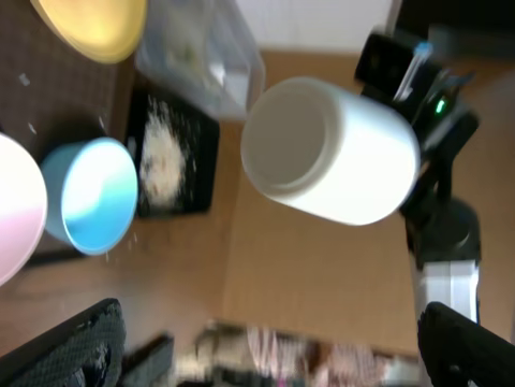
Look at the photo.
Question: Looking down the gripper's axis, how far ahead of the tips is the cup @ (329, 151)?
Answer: 6.4 centimetres.

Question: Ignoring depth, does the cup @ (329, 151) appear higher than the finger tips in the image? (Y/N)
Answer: Y.

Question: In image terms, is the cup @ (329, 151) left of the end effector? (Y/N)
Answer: N

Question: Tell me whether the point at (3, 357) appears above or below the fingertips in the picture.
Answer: Below.

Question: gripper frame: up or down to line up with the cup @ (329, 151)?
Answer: Up.

